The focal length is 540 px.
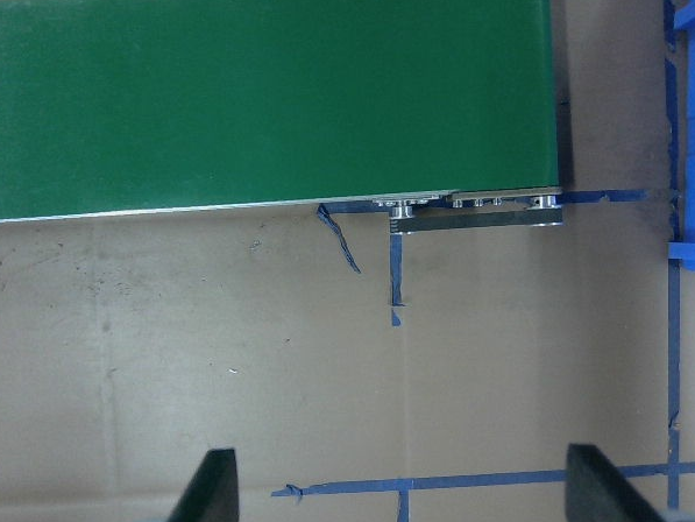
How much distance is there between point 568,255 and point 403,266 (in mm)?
141

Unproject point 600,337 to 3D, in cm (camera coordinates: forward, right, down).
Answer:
(46.1, 21.7, 6.6)

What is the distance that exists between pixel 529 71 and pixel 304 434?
337mm

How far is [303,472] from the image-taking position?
1.529ft

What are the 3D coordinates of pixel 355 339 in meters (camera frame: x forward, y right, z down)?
(0.460, 0.007, 0.067)

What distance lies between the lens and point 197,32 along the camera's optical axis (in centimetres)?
37.8

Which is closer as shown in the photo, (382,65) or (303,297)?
(382,65)

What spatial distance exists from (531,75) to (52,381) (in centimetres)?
45.2

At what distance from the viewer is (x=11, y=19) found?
14.91 inches

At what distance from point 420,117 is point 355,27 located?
7.7 centimetres

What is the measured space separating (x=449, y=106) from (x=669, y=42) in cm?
22.1

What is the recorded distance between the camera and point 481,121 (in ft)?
1.252

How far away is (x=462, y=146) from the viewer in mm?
382

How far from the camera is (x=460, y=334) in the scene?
0.460 m

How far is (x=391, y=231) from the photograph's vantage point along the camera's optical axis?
16.35 inches

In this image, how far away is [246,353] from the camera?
460 millimetres

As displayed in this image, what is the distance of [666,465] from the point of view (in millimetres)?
468

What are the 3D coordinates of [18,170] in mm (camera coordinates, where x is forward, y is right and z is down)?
(383, -231, -63)

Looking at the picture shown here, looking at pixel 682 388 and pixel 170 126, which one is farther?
pixel 682 388

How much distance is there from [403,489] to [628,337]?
234mm

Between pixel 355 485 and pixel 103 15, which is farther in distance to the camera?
pixel 355 485
